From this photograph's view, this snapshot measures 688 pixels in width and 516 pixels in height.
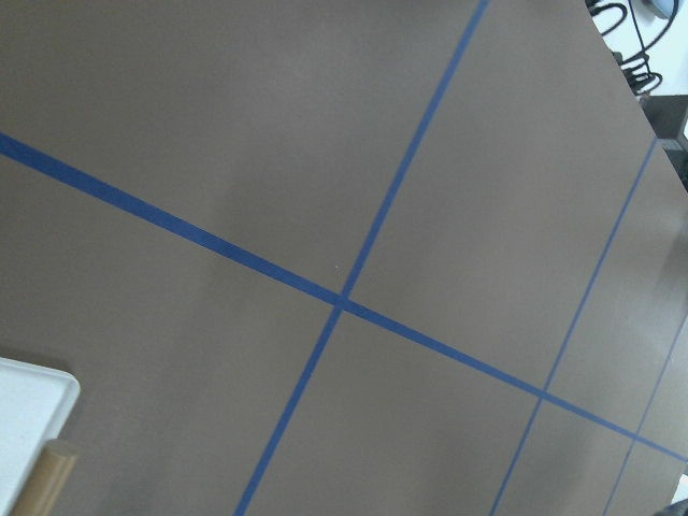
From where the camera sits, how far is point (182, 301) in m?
0.337

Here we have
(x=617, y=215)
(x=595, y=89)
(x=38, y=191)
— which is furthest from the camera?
(x=617, y=215)

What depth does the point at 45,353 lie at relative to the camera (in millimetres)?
292

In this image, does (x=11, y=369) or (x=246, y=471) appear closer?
(x=11, y=369)

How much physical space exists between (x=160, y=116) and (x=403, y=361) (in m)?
0.310

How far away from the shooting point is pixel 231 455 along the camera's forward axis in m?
0.387

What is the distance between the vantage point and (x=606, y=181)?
65.3cm

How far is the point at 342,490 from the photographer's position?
1.551ft

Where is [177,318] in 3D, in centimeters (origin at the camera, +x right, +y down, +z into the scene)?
(-11.2, 3.9, 33.7)

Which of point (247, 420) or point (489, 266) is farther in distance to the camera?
point (489, 266)

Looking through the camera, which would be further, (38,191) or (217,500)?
(217,500)

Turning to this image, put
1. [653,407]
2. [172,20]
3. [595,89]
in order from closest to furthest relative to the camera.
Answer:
[172,20] → [595,89] → [653,407]

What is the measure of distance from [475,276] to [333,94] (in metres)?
0.255

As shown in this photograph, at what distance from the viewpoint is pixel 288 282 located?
15.17 inches

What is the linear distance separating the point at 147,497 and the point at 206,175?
0.229 metres

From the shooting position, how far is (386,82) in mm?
401

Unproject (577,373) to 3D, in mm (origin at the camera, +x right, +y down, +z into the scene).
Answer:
(337, 163, 723)

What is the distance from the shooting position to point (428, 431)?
0.534 meters

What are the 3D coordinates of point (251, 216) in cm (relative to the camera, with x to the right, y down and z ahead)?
(-6.6, -3.1, 35.5)

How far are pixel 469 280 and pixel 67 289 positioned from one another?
1.221ft

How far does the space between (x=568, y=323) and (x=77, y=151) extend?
61.5cm

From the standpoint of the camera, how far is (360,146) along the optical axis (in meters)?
0.400
